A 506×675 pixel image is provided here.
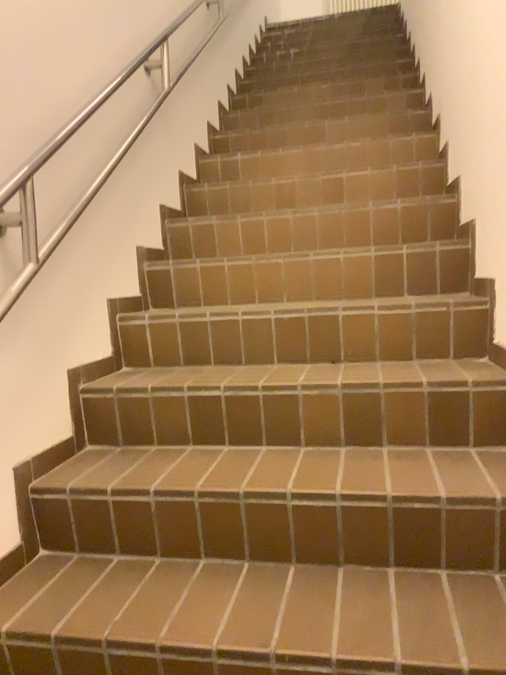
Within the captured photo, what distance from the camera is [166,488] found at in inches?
52.0

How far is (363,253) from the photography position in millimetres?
2064

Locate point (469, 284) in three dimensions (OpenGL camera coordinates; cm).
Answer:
(72, 15, -185)

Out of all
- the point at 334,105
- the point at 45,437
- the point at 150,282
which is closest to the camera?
the point at 45,437

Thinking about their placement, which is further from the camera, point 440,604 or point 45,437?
point 45,437

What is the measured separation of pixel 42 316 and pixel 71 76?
74 cm

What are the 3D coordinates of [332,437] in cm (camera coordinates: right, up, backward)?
(21, -28, -148)

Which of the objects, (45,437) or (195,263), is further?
(195,263)

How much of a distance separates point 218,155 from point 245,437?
188 centimetres

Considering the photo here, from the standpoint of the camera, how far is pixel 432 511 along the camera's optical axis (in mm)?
1174

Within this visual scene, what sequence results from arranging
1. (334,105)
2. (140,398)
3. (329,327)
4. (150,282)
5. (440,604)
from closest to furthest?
1. (440,604)
2. (140,398)
3. (329,327)
4. (150,282)
5. (334,105)

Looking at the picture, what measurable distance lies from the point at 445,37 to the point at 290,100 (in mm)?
1487

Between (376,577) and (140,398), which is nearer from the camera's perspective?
(376,577)

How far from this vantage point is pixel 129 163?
6.80 ft

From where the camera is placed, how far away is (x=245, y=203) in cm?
250

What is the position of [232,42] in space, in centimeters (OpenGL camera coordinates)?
(-14, 196, -383)

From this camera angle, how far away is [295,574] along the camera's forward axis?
121cm

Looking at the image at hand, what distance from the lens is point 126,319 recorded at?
1.87m

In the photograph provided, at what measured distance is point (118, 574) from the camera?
1276 millimetres

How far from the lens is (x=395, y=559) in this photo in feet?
3.98

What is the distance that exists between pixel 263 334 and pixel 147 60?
1.29m

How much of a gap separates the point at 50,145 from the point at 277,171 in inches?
54.3

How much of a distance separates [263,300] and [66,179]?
743mm
